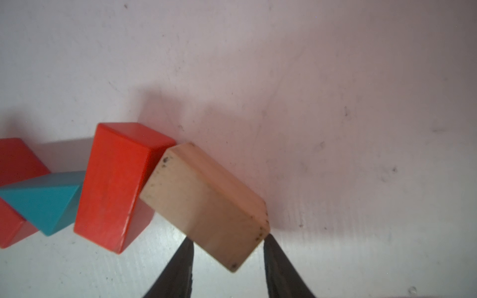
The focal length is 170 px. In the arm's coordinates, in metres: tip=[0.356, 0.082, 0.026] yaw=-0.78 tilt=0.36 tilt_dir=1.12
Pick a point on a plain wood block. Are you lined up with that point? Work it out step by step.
Plain wood block: pixel (206, 204)
Where the gripper would land: (232, 244)
Error right in the image ≈ -0.010 m
Error up in the image ≈ 0.029 m
Image right, in the arm's axes = (cos(yaw), sin(yaw)) = (cos(-0.78), sin(-0.78)) = (0.711, -0.703)
Image up, in the arm's axes = (-sin(yaw), cos(yaw)) = (0.703, 0.711)
Move = error right * image right + error up * image up = -0.010 * (0.711, -0.703) + 0.029 * (0.703, 0.711) = (0.013, 0.028) m
Goal = tip + move = (0.356, 0.082) + (0.013, 0.028) = (0.369, 0.110) m
Length of the move = sqrt(0.013^2 + 0.028^2) = 0.031 m
Lined up (within 0.02 m)? 0.031 >= 0.02, so no
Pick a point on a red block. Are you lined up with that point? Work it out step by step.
Red block: pixel (116, 181)
Where the gripper would land: (232, 244)
Error right in the image ≈ -0.055 m
Error up in the image ≈ 0.037 m
Image right, in the arm's axes = (cos(yaw), sin(yaw)) = (cos(-0.78), sin(-0.78)) = (0.711, -0.703)
Image up, in the arm's axes = (-sin(yaw), cos(yaw)) = (0.703, 0.711)
Move = error right * image right + error up * image up = -0.055 * (0.711, -0.703) + 0.037 * (0.703, 0.711) = (-0.013, 0.065) m
Goal = tip + move = (0.356, 0.082) + (-0.013, 0.065) = (0.343, 0.147) m
Length of the move = sqrt((-0.013)^2 + 0.065^2) = 0.066 m
Lined up (within 0.02 m)? 0.066 >= 0.02, so no
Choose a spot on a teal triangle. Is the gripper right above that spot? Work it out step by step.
Teal triangle: pixel (43, 201)
Where the gripper would land: (232, 244)
Error right in the image ≈ -0.100 m
Error up in the image ≈ 0.023 m
Image right, in the arm's axes = (cos(yaw), sin(yaw)) = (cos(-0.78), sin(-0.78)) = (0.711, -0.703)
Image up, in the arm's axes = (-sin(yaw), cos(yaw)) = (0.703, 0.711)
Move = error right * image right + error up * image up = -0.100 * (0.711, -0.703) + 0.023 * (0.703, 0.711) = (-0.055, 0.087) m
Goal = tip + move = (0.356, 0.082) + (-0.055, 0.087) = (0.301, 0.169) m
Length of the move = sqrt((-0.055)^2 + 0.087^2) = 0.103 m
Lined up (within 0.02 m)? 0.103 >= 0.02, so no
